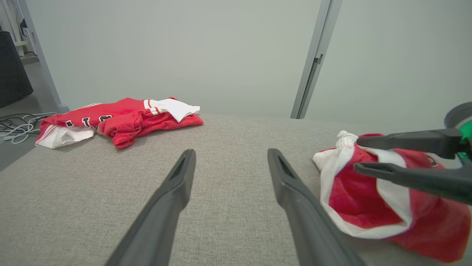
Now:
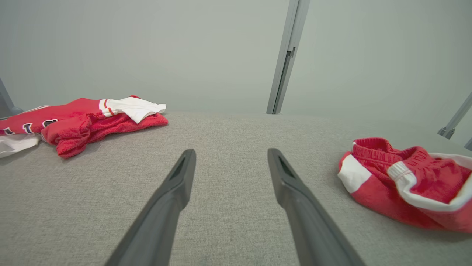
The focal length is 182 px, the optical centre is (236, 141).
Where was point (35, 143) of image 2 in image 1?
[92, 135]
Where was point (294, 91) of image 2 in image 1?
[320, 97]
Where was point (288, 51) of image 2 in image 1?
[315, 58]
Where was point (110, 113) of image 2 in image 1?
[157, 112]
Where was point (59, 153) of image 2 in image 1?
[116, 144]
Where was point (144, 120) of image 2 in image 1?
[184, 119]
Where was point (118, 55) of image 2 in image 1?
[156, 60]
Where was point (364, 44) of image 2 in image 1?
[394, 52]
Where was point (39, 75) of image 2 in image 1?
[85, 76]
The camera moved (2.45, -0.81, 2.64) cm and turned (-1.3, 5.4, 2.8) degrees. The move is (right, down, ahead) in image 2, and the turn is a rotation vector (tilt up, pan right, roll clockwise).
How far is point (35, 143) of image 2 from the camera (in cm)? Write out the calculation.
Same point in image 1: (92, 135)
Lens distortion: too large to triangulate
Depth by eye: about 26.7 cm
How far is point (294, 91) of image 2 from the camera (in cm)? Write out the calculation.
Same point in image 1: (320, 97)
Lens distortion: small
With the camera's turn undone = (320, 97) rotated by (1.3, -5.4, -2.8) degrees = (298, 91)
Disparity in x = 298 - 294 = 4 px, too small to triangulate
Depth by eye: about 75.1 cm
